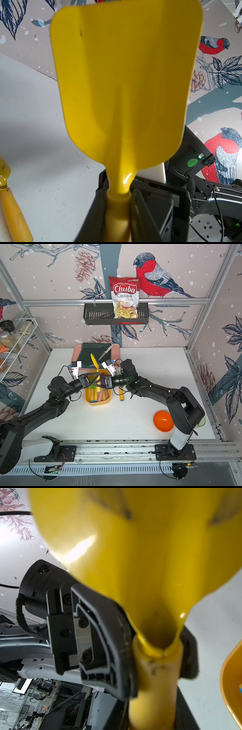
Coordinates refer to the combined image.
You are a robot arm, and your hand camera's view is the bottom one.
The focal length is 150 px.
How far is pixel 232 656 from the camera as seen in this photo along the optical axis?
0.619 ft

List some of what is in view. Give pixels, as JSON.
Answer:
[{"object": "shovel", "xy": [142, 546]}]

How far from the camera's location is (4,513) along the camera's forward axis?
52.8 centimetres

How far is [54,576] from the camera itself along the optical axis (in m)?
0.181

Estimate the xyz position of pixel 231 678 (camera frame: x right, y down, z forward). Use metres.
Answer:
(0.164, 0.097, 0.192)

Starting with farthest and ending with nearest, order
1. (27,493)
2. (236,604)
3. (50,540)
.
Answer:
1. (27,493)
2. (236,604)
3. (50,540)

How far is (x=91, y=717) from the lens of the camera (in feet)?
2.522

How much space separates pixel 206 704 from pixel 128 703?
27.7 centimetres

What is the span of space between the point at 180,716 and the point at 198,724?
28.4 cm

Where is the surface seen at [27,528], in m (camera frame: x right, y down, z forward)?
(-0.300, -0.247, 0.551)

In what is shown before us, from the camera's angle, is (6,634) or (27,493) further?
(27,493)

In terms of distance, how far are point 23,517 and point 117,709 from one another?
0.635m

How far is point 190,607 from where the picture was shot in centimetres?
5.7

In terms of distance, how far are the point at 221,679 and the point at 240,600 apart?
0.595 ft

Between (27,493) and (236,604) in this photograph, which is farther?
(27,493)

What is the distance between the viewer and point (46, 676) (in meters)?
0.346

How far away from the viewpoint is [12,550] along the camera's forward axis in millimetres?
587

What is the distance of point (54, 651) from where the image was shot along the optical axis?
123 mm
